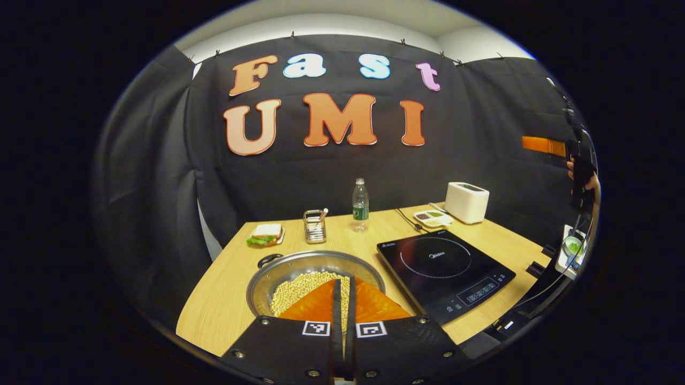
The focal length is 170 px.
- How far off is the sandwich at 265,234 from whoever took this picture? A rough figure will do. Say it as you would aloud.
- twenty-two inches
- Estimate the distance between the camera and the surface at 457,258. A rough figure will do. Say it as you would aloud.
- fourteen inches
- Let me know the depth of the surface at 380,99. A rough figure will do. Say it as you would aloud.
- thirty inches
